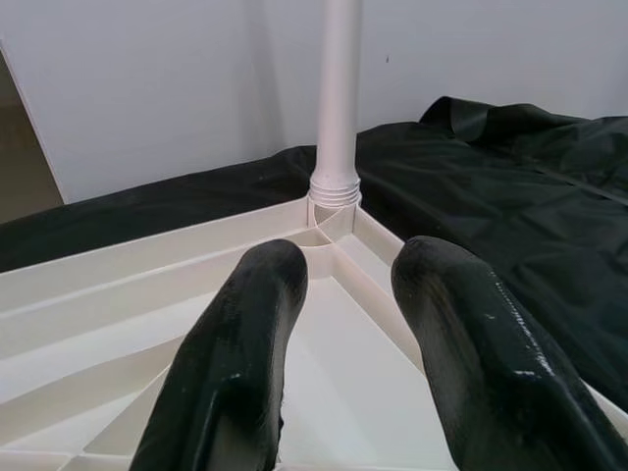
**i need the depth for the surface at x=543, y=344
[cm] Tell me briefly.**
The estimated depth of the surface at x=543, y=344 from the camera is 6.0 cm.

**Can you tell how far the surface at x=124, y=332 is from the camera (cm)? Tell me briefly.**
Relative to the camera, the surface at x=124, y=332 sits at a depth of 30.1 cm.

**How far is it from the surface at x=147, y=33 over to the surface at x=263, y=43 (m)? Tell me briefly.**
distance from the surface at x=147, y=33 to the surface at x=263, y=43 is roughly 0.147 m

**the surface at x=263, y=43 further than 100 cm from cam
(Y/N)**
N

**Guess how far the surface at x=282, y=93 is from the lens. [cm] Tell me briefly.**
The surface at x=282, y=93 sits 58.6 cm from the camera.

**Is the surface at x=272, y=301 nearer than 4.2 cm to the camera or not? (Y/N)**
N

